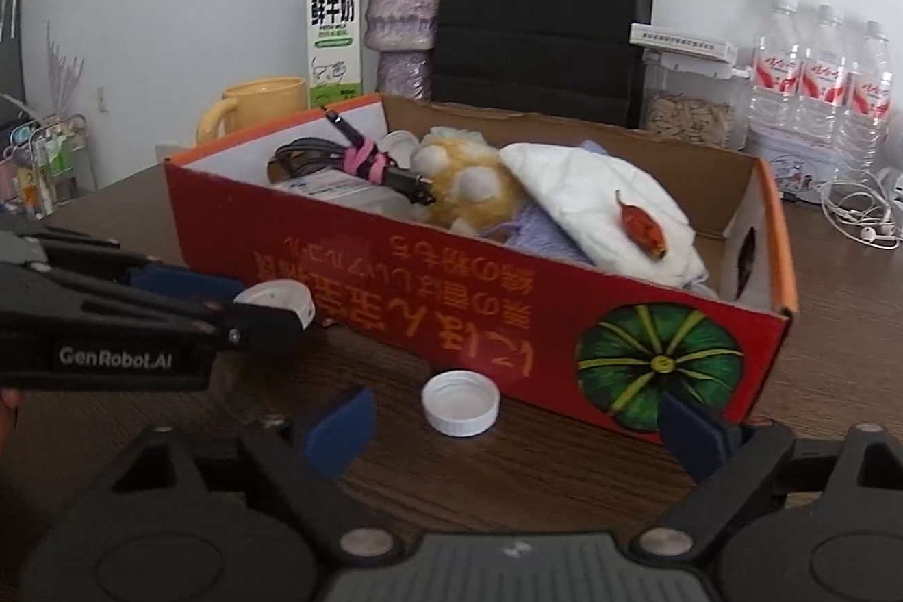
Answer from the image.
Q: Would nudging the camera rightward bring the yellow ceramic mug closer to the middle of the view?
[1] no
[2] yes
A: [1]
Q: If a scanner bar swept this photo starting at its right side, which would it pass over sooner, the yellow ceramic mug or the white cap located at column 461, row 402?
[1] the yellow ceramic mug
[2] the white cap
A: [2]
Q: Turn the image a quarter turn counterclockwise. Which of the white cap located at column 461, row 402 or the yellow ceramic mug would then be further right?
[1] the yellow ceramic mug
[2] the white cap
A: [2]
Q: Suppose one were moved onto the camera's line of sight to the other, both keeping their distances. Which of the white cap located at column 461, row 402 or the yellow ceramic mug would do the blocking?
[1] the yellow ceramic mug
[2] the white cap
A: [2]
